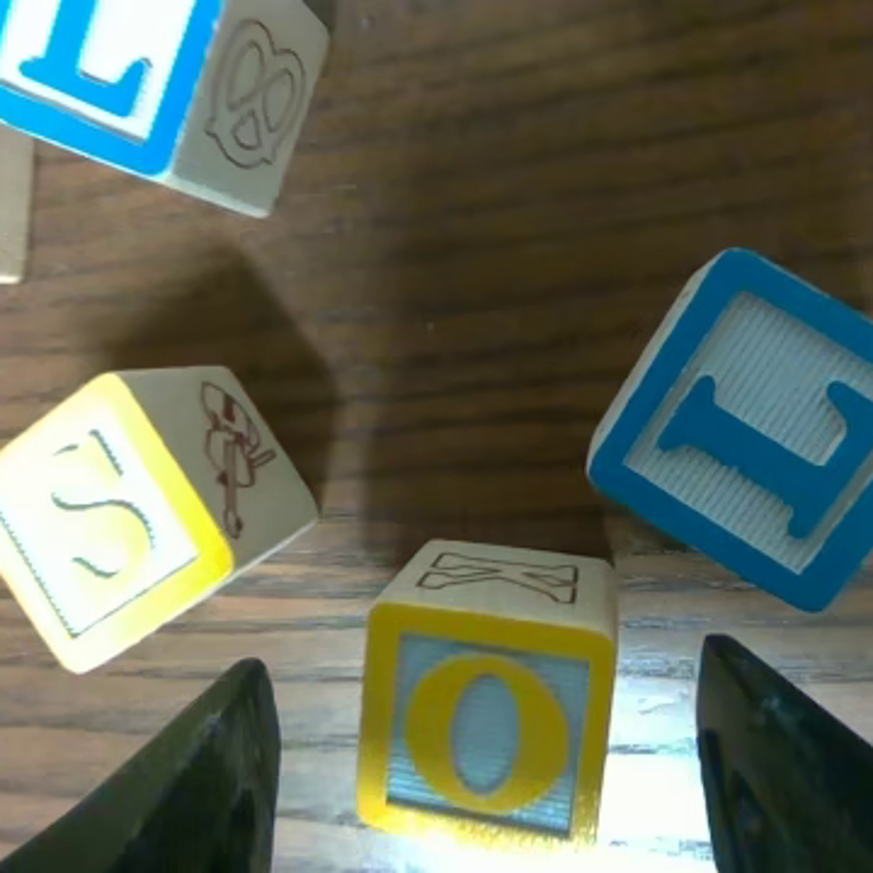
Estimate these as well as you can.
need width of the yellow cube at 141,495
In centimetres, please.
4.0
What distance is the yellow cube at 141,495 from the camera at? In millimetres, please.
98
